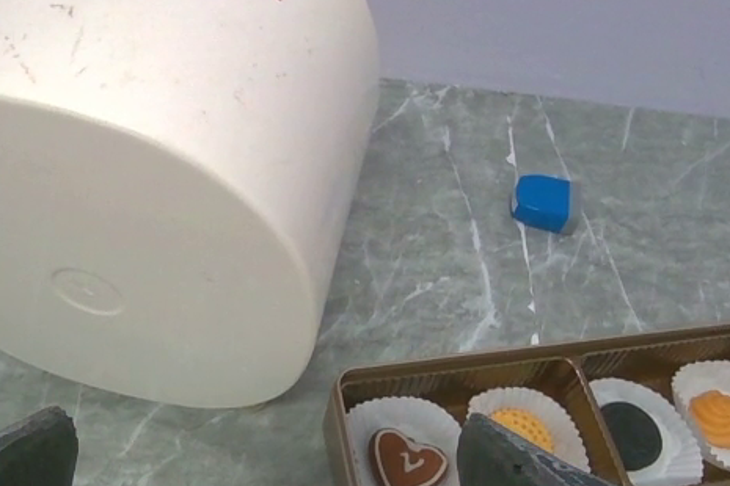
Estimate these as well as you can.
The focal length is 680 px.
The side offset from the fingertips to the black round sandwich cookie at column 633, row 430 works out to 23.0 cm to the right.
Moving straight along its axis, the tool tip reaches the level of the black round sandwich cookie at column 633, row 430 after 15.7 cm.
